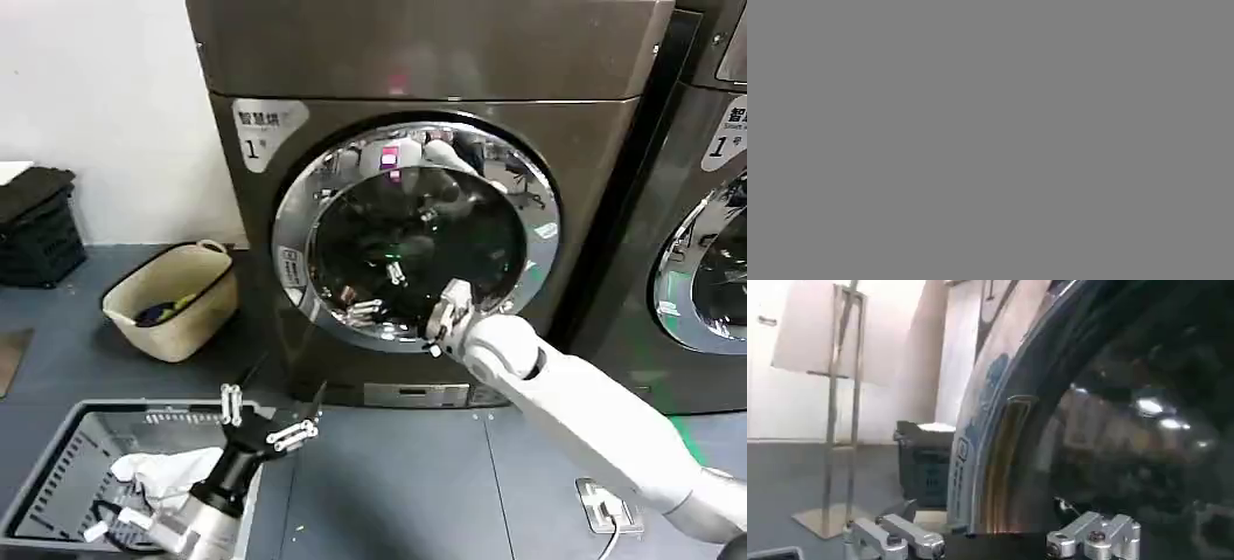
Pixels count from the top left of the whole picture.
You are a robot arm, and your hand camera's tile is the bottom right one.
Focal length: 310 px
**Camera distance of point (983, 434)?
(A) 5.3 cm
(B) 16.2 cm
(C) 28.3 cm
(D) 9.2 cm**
(C)

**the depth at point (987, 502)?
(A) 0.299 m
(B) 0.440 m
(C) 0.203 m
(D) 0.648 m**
(A)

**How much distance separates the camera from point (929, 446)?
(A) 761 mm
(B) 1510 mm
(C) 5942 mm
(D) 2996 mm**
(B)

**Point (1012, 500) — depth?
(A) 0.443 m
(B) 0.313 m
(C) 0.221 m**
(B)

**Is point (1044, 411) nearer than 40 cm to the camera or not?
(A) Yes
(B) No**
(A)

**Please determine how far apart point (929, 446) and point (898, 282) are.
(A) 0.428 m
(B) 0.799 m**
(B)

